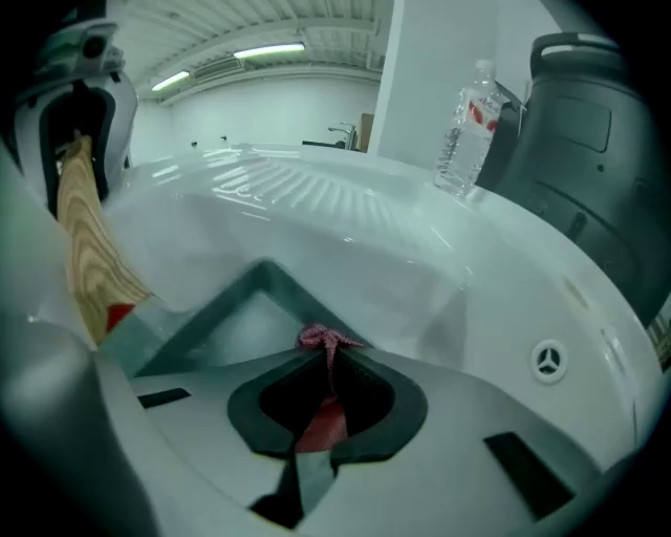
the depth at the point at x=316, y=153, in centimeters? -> 25.4 centimeters
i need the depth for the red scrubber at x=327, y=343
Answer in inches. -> 4.2 inches
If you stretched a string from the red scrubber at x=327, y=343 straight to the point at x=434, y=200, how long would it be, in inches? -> 10.0 inches
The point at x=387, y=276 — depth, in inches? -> 5.2 inches
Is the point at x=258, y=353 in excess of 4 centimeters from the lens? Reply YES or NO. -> YES
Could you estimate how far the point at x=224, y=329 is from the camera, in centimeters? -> 8.6 centimeters
